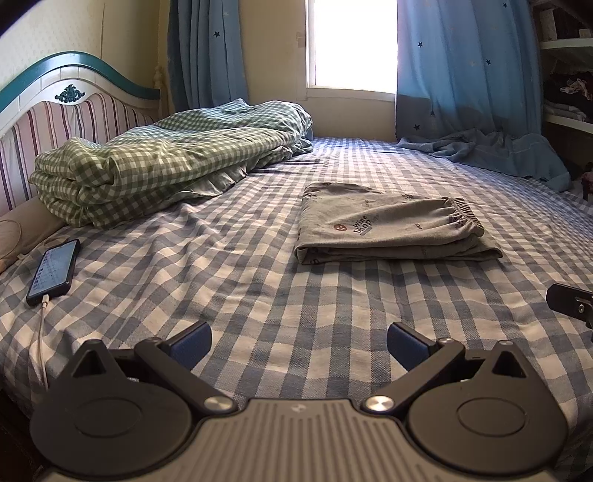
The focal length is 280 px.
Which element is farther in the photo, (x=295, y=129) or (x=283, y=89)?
(x=283, y=89)

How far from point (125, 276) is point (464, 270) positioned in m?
0.416

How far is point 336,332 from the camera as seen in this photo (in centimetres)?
21.0

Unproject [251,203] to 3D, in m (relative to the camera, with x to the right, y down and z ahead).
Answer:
(-0.092, -0.100, 0.501)

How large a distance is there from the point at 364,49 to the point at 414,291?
5.048 ft

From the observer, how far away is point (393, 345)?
0.426 ft

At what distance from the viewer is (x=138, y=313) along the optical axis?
212 mm

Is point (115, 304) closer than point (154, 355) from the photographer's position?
No

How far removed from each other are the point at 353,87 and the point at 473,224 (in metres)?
1.353

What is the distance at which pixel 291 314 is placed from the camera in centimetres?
23.9

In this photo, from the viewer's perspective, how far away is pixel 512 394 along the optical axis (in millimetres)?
50

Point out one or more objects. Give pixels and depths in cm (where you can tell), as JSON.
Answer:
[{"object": "folded green checked duvet", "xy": [159, 167], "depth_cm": 42.8}, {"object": "phone", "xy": [55, 270]}, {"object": "blue checked bed sheet", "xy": [259, 289], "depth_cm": 27.4}, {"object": "window", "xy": [352, 44]}, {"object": "striped headboard", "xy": [74, 115]}, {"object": "blue curtain", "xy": [481, 148], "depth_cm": 107.4}]

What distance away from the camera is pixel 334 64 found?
128.6 centimetres

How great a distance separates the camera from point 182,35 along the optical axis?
1014 millimetres

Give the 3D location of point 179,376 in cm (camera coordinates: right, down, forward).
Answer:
(-3.6, 3.5, 7.0)

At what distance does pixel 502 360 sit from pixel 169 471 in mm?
104

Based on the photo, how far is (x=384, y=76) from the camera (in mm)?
1248

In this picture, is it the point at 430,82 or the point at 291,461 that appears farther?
the point at 430,82
